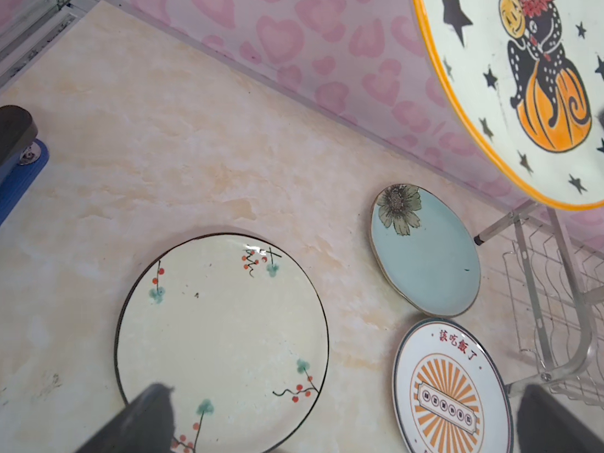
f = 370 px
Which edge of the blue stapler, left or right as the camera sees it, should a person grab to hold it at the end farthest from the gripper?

left

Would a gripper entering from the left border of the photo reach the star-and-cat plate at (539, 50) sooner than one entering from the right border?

no

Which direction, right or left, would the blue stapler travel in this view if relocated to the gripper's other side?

right

